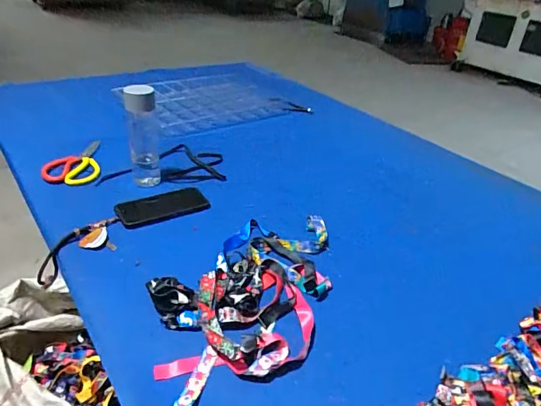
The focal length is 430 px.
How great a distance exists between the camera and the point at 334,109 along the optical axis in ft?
4.441

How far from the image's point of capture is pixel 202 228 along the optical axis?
0.783 m

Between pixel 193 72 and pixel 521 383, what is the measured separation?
4.349ft

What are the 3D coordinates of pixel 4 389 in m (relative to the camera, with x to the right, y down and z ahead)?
(-0.548, 0.384, 0.882)

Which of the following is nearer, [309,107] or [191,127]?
[191,127]

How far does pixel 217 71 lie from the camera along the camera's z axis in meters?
1.555

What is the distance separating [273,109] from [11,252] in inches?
51.08

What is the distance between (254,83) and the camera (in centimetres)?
149.1

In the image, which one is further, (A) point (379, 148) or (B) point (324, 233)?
(A) point (379, 148)

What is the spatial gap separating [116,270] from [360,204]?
0.760 metres

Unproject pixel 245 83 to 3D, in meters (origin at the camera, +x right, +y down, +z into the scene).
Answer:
(-0.085, -0.415, 1.494)

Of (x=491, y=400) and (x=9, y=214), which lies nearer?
(x=491, y=400)

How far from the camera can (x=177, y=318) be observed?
1.872 ft

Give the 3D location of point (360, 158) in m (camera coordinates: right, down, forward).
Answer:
(0.255, -0.126, 1.208)

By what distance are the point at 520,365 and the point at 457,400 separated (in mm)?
116

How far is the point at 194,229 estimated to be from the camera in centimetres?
77.8

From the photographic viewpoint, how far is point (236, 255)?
70.0 cm

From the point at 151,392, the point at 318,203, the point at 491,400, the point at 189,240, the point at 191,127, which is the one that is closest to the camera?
the point at 491,400

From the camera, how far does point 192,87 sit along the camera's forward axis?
1.411 meters

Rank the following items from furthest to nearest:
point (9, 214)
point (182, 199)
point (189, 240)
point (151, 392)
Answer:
point (9, 214) → point (182, 199) → point (189, 240) → point (151, 392)

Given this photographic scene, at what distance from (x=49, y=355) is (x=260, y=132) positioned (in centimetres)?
78.2

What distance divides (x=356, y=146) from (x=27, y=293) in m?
0.908

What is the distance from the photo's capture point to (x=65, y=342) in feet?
3.377
